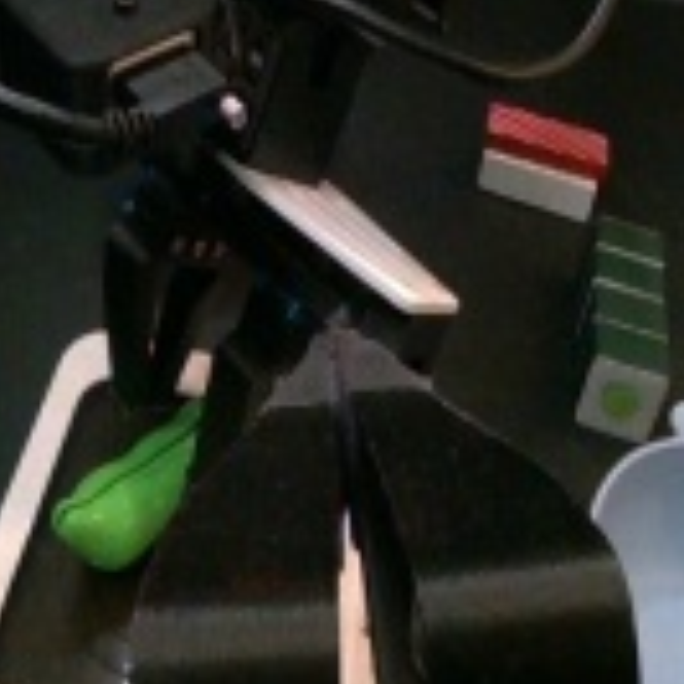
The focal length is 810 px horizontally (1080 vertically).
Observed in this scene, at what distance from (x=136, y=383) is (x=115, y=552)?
0.274 ft

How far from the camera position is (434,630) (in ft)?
0.21

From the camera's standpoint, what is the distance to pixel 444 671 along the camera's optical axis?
0.211 feet

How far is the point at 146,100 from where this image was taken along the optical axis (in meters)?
0.19

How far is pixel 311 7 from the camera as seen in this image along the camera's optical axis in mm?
224

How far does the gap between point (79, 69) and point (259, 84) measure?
5.8 centimetres

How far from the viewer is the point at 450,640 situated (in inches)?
2.53

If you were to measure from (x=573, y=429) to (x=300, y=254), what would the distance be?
0.826ft

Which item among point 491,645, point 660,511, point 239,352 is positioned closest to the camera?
point 491,645

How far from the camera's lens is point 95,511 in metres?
0.33

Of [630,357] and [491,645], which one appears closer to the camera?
[491,645]

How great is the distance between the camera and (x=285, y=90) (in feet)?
0.76

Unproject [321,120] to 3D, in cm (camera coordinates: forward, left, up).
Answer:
(24.2, 0.6, 5.1)

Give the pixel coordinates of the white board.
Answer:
[12, 660]

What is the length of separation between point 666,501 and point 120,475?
0.25 metres

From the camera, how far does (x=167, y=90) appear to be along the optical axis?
0.20 metres

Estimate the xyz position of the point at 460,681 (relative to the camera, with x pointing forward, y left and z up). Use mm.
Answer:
(64, -9, -20)

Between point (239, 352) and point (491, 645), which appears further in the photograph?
point (239, 352)
